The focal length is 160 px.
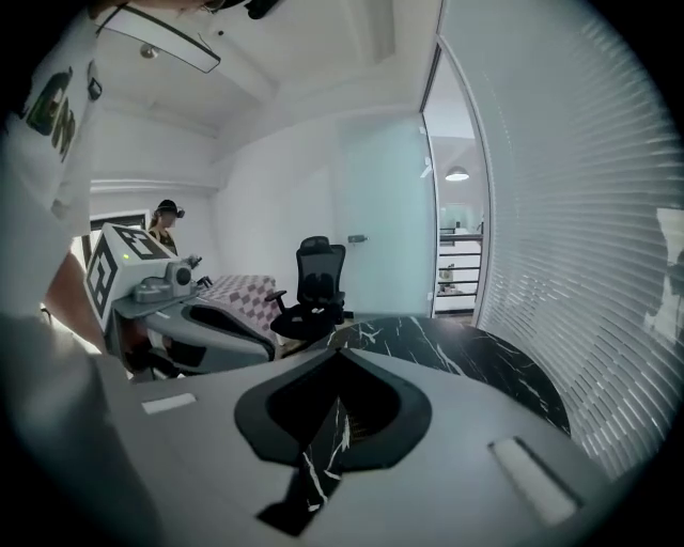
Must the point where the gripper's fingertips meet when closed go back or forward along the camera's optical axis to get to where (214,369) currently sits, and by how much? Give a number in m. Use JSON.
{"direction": "back", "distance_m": 0.019}

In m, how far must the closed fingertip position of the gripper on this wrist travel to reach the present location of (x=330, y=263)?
1.42

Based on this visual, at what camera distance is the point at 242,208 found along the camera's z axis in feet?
6.59

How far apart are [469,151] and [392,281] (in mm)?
2359

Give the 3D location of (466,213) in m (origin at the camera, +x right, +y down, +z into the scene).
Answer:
(1.952, -0.874, 2.027)

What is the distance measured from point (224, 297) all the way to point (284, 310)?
1.867 ft

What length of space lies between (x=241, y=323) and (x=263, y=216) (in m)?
2.14

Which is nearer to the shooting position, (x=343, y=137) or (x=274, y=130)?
(x=343, y=137)

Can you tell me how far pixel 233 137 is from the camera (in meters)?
1.82

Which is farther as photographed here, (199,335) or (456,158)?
(456,158)

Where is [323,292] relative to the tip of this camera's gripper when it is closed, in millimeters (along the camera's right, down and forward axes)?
(-155, 166, 1437)

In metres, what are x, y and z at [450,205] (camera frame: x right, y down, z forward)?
(1.696, -0.984, 2.086)

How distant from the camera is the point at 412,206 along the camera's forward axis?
4.818 feet

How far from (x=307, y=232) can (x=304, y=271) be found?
0.50 metres

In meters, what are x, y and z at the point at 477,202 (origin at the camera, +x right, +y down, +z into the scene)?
(2.142, -1.051, 1.948)

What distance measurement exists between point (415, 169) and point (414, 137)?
365 millimetres

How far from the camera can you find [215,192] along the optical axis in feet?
6.95

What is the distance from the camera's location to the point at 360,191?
5.121 ft

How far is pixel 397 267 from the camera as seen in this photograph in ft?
5.36

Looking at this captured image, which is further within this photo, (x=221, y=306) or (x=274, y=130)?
(x=274, y=130)

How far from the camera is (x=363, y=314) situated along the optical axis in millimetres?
1858

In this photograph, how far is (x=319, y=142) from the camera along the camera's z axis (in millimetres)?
1537

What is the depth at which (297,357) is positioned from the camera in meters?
0.09

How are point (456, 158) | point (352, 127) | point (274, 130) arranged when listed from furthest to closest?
point (456, 158) → point (274, 130) → point (352, 127)

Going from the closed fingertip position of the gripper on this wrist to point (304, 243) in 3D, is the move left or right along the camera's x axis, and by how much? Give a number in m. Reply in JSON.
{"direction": "left", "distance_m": 0.345}

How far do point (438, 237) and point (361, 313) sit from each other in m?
1.19

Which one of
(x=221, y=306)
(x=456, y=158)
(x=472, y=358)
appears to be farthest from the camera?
(x=456, y=158)
